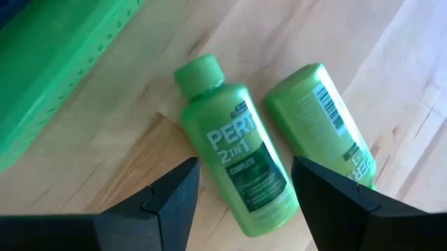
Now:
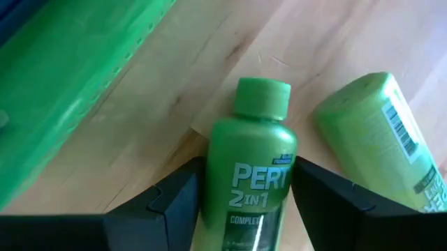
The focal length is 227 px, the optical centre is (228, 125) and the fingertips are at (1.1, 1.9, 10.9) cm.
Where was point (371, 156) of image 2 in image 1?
[307, 131]
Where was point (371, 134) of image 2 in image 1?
[304, 113]
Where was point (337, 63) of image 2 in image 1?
[283, 57]
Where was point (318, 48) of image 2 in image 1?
[266, 43]
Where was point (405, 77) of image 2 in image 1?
[337, 71]
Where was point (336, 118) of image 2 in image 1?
[277, 100]
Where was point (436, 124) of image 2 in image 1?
[366, 109]
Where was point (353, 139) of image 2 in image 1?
[293, 118]
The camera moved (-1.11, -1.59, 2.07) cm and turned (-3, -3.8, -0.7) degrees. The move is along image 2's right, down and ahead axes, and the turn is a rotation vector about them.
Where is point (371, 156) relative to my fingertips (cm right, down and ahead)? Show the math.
Same point in image 1: (307, 131)
Lens distortion: small
Corrected for the turn = (307, 131) rotated by (3, 3.8, 0.7) degrees = (324, 120)
Disparity in x = 324 − 371 = -47 px
Pixels from centre = 324 − 228 = 96 px
Depth = (focal length × move right − pixels from centre × move ahead) ÷ disparity = (227 × (-1.11) − 96 × 2.07) ÷ (-47) = (-251.97 − 198.72) ÷ (-47) = -450.69 ÷ (-47) = 9.6 cm
Right of the camera ≈ 6.2 cm
Down from the camera ≈ 1.3 cm
From the fingertips = (right, down, depth) − fingertips = (6.2, 1.3, 9.6) − (1.1, 1.9, 10.9) = (5.1, -0.6, -1.3) cm
Between the fingers? no
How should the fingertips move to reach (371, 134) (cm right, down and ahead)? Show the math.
Same point in image 1: (304, 113)
Lens distortion: small
Corrected for the turn = (304, 113) rotated by (3, 3.8, 0.7) degrees = (322, 102)
Disparity in x = 322 − 371 = -49 px
Pixels from centre = 322 − 228 = 94 px
Depth = (focal length × move right − pixels from centre × move ahead) ÷ disparity = (227 × (-1.11) − 94 × 2.07) ÷ (-49) = (-251.97 − 194.58) ÷ (-49) = -446.55 ÷ (-49) = 9.1 cm
Right of the camera = (x − centre x) × depth ÷ focal length = (371 − 228) × 9.1 ÷ 227 = 5.7 cm
Down from the camera = (y − centre y) × depth ÷ focal length = (134 − 125) × 9.1 ÷ 227 = 0.4 cm
From the fingertips = (right, down, depth) − fingertips = (5.7, 0.4, 9.1) − (1.1, 1.9, 10.9) = (4.6, -1.5, -1.8) cm
Between the fingers? no
